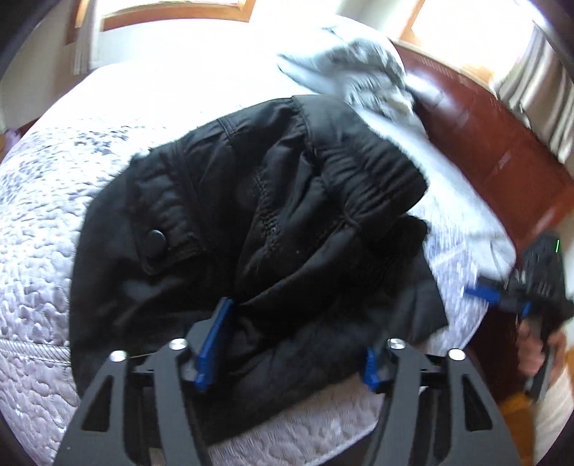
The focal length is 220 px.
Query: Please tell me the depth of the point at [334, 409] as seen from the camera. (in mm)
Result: 168 mm.
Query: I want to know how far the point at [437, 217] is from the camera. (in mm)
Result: 473 mm.
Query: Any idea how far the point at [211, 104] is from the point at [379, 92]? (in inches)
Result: 33.1 in.
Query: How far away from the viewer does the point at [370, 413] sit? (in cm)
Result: 17.2 cm.
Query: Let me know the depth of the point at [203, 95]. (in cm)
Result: 53.2 cm.
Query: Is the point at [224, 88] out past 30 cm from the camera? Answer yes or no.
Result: Yes.
